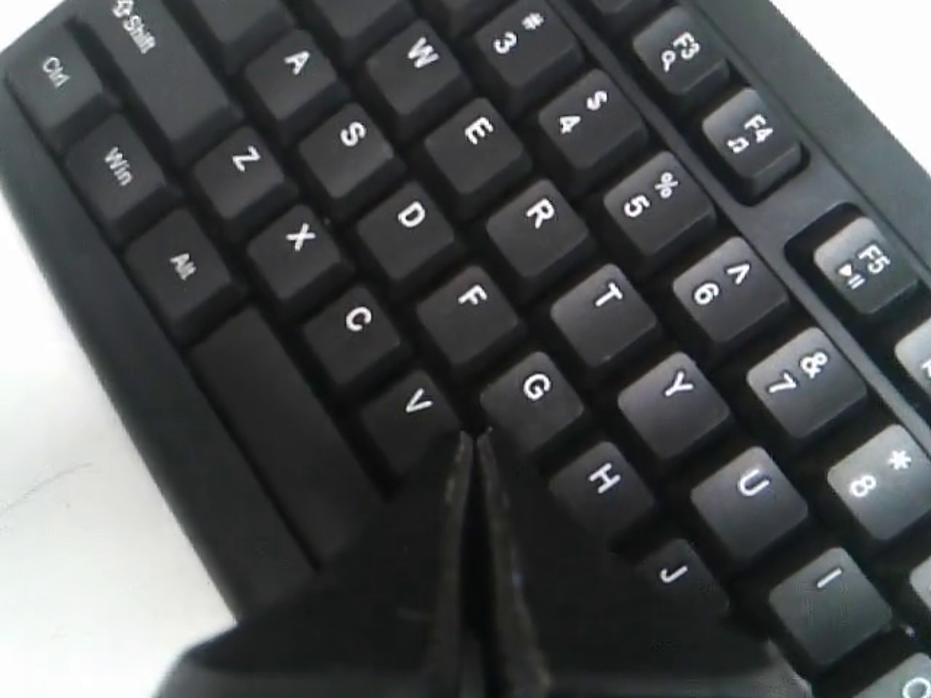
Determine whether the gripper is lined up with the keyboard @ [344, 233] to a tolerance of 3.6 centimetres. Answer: No
